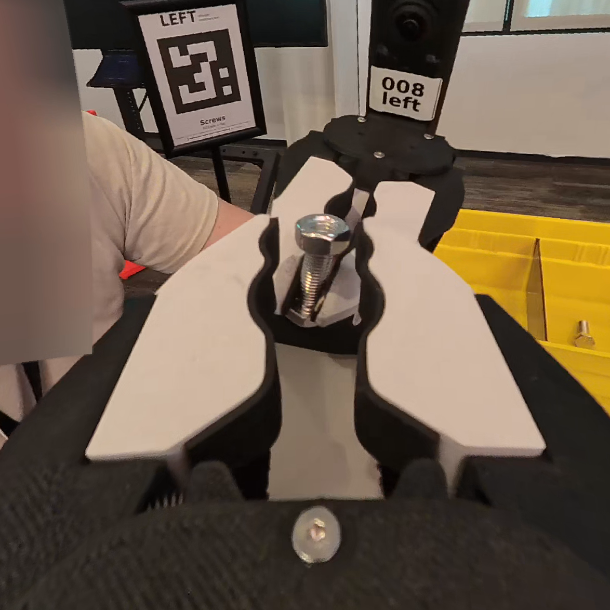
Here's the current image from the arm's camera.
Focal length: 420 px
(1) Pick the nearer of the spare bolt seen at column 582, row 333 and the surface at column 437, row 403.
Solution: The surface at column 437, row 403 sits closer.
(2) What distance separates the surface at column 514, row 408 from the camera?
Solution: Its depth is about 2.8 in.
(3) Report the depth value at the surface at column 438, row 390.
Solution: Depth: 3.0 in.
(4) How far would I have to move to get from the spare bolt seen at column 582, row 333 to the surface at column 514, row 408 in a straight line?
Solution: Looks like 17.8 in.
(5) What depth would a depth sensor at the camera report for the surface at column 353, row 81?
Solution: 99.8 in.
